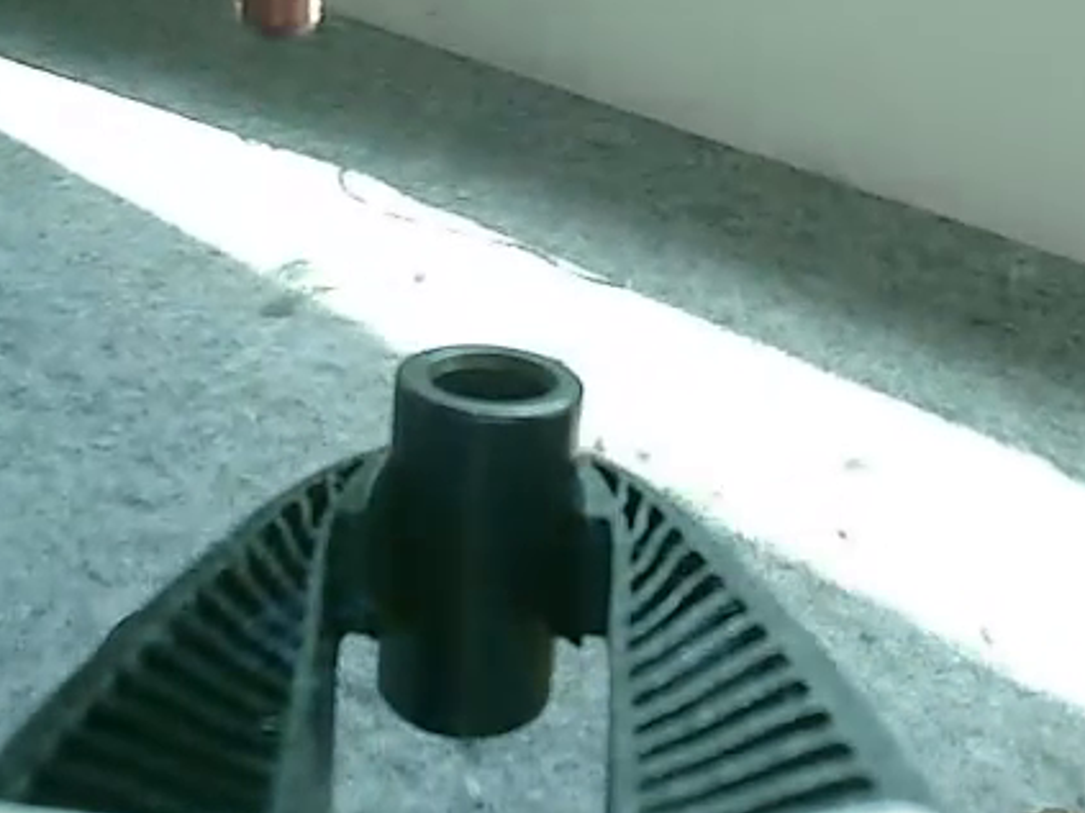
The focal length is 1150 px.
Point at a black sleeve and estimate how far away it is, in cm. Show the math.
Pixel: (478, 532)
Edges: (471, 737), (489, 348)
Apparent span = sqrt((489 - 471)^2 + (737 - 348)^2) = 389 px
Physical span: about 3.8 cm
Distance = focal length * physical span / apparent span = 1150 * 3.8 / 389 = 11.2 cm
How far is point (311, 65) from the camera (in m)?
0.564
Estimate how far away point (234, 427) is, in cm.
33.1
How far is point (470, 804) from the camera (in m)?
0.237
